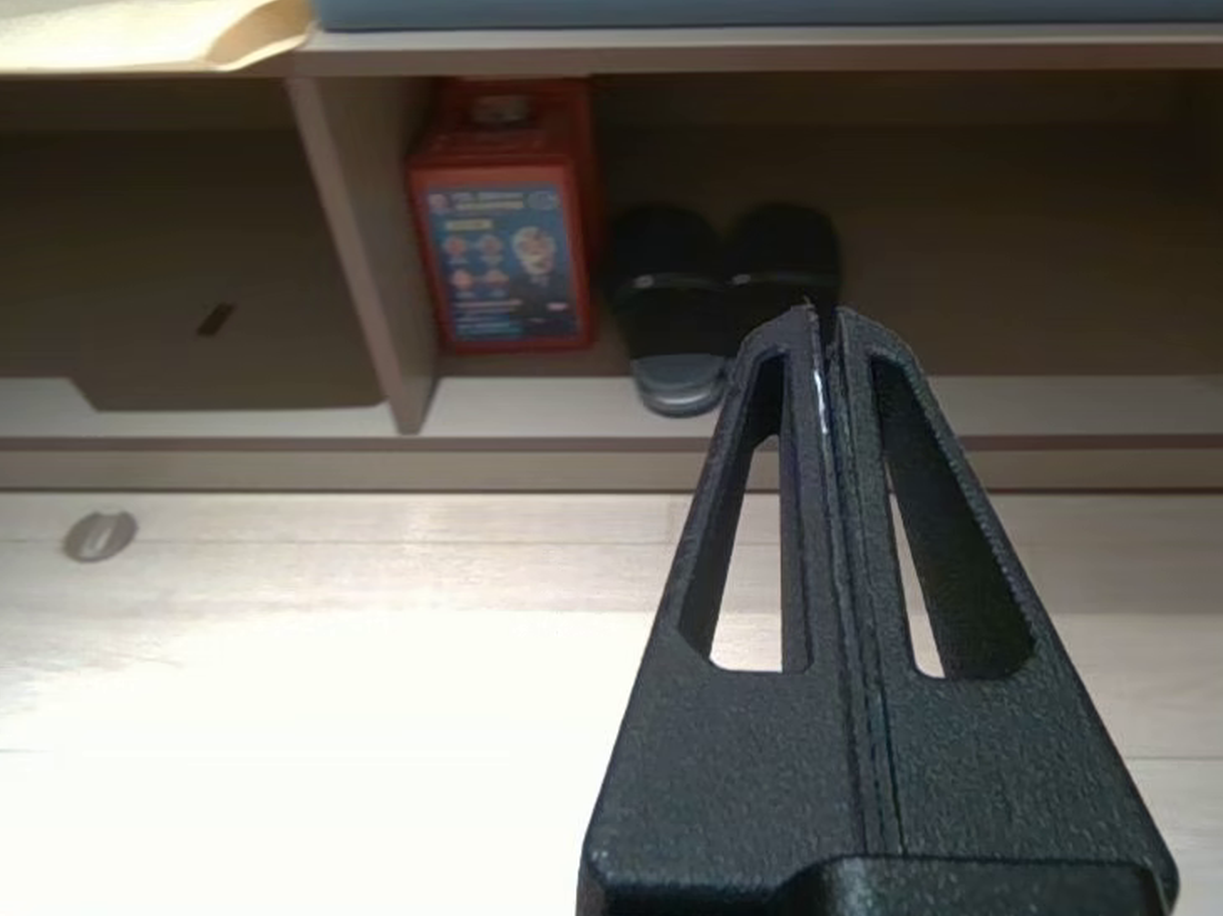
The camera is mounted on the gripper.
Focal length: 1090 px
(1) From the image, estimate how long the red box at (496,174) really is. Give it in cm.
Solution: 20.8
